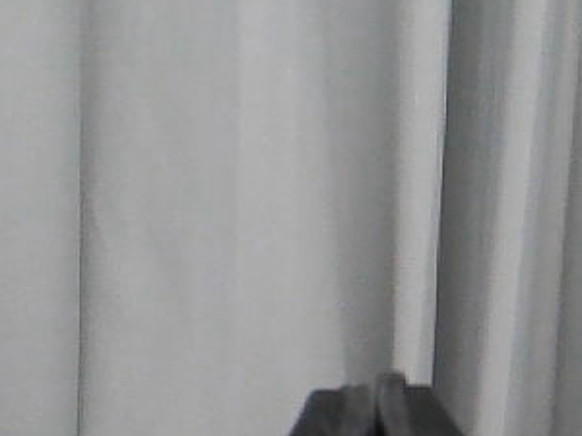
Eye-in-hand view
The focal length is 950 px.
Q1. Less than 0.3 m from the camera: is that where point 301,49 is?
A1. no

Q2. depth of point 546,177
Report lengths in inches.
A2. Looks like 26.9 in.

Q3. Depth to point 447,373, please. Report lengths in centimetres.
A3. Maybe 69.9 cm.

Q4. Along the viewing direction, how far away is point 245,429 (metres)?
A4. Approximately 0.658 m.

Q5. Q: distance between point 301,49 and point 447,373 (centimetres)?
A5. Roughly 25.9 cm.

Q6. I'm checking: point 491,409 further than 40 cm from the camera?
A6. yes

